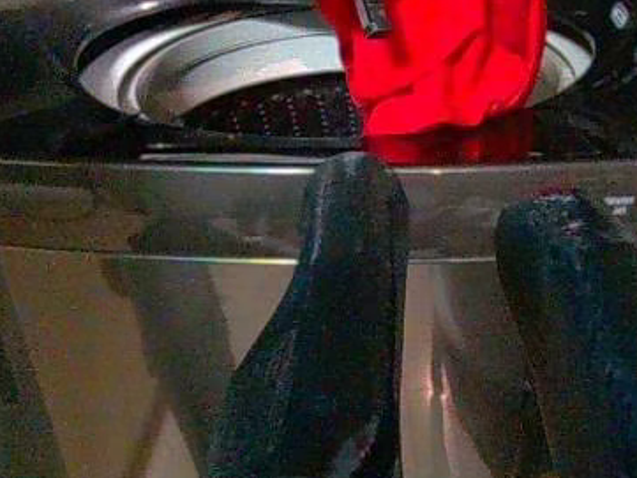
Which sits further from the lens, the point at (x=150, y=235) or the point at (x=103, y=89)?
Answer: The point at (x=103, y=89) is more distant.
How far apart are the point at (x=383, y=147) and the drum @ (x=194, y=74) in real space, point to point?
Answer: About 45.4 centimetres, straight-line.
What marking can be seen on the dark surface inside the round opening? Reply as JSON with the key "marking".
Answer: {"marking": "rows of small light dots"}
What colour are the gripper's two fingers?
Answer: The gripper's fingers are black or very dark.
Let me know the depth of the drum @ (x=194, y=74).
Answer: That's 78.3 centimetres.
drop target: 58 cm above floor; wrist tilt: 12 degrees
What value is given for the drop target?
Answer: 58 cm above floor
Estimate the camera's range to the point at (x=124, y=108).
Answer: That's 68.4 centimetres.
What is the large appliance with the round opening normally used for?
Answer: It is normally used for washing clothes.
